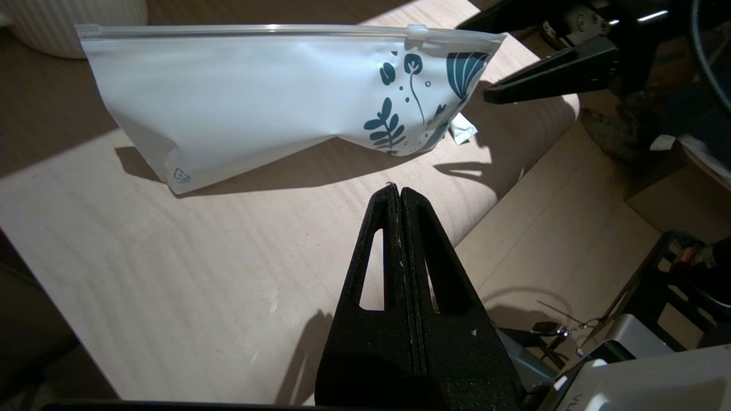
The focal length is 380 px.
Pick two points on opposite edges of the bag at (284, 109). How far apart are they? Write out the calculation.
Actual size ≈ 21.6 cm
Edges: (107, 109), (460, 109)
Size in the image = 460 - 107 = 353 px
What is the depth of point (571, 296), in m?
1.160
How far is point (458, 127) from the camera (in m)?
0.315
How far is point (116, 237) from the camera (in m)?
0.213
